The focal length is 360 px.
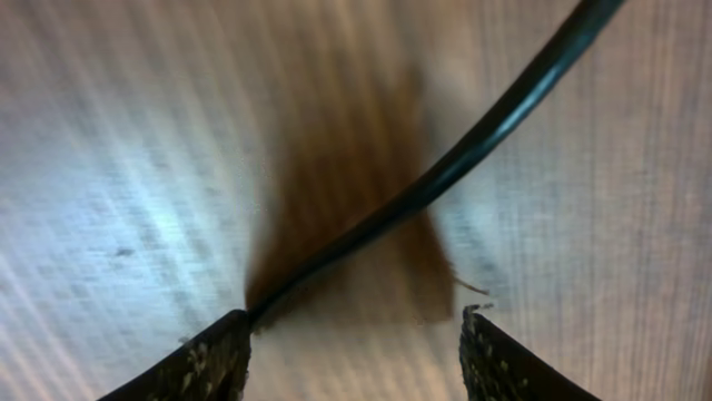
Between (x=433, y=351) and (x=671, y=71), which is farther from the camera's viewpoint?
(x=433, y=351)

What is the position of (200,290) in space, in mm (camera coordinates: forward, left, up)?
(95, 41, -23)

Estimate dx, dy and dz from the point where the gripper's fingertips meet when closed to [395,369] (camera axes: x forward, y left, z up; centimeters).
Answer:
(1.4, -1.3, -1.7)

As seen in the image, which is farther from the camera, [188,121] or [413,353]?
[413,353]

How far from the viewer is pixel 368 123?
8.2 cm

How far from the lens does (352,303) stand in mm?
99

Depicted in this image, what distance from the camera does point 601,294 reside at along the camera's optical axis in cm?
10.4

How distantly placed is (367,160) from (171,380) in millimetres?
57

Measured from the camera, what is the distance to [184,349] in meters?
0.07

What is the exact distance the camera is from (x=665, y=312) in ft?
0.35

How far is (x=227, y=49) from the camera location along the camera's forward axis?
7.5 cm

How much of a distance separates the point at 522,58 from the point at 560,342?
84 mm

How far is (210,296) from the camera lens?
0.315 ft

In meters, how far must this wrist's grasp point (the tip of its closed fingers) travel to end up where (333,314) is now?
0.008

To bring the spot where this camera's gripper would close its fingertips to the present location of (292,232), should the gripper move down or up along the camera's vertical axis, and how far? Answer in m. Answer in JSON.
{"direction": "up", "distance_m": 0.026}

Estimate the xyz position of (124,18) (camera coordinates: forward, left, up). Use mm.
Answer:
(72, 47, 37)

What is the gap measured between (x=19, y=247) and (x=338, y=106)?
8.5 cm

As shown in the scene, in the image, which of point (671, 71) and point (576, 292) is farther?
point (576, 292)

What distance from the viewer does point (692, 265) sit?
102 mm

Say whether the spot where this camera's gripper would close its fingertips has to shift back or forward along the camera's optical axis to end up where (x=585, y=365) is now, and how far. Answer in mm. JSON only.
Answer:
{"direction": "forward", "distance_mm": 18}

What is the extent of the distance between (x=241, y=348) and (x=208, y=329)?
18 millimetres

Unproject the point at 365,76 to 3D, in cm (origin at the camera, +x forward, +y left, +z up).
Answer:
(7.8, -0.2, 2.7)

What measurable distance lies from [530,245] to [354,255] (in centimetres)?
4.7

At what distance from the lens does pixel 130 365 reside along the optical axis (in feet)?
0.34

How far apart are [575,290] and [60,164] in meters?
0.14
